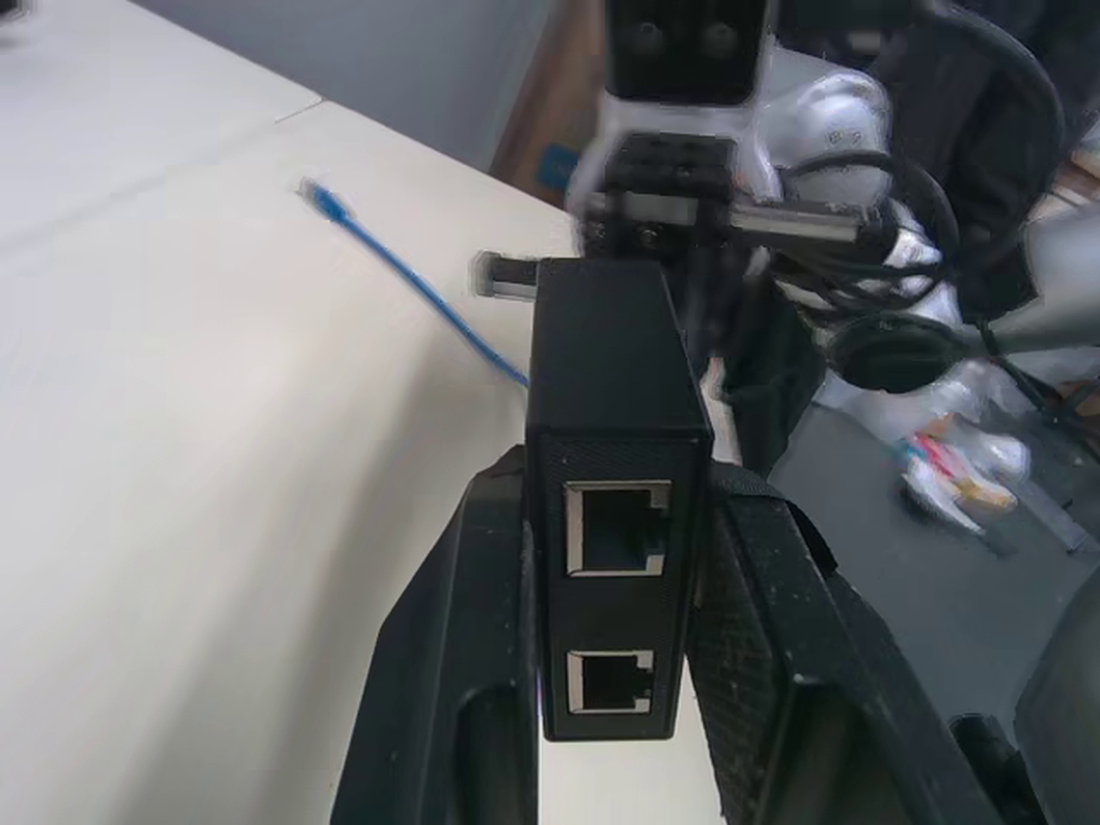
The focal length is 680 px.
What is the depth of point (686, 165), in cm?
18.1
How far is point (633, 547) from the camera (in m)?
0.08
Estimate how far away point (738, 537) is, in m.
0.07
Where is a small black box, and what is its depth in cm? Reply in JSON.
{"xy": [621, 437], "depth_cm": 7.4}
